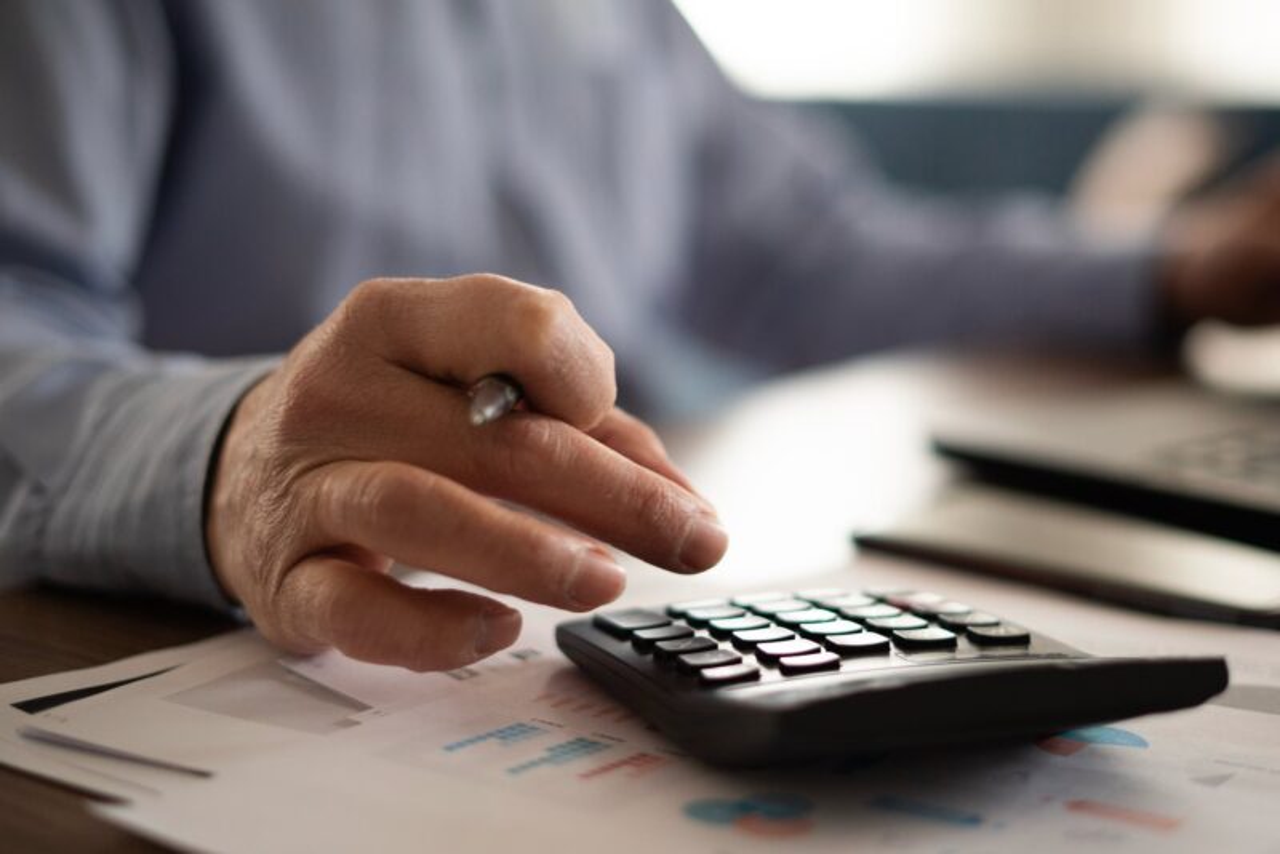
- Depth estimate for the black calculator near (863, 672), please. Report lengths in cm. No need to be exact.
- 40 centimetres
- Along the camera's optical axis, how much farther is the surface at (1109, 478) than the dark calculator key near (629, 621) (cm)? No need to be exact.
- 17 centimetres
- is the calculator keypad behind the shirt cuff near (149, 483) depth-wise
- no
- What's the depth to the surface at (567, 435) (cm)? No need to be exact.
- 43 centimetres
- i need the depth for the surface at (263, 478)
Report lengths in cm. No need to be exact.
- 45 centimetres
- How far does the camera sit from the surface at (496, 400) (cm)? No need to be exact.
- 42 centimetres
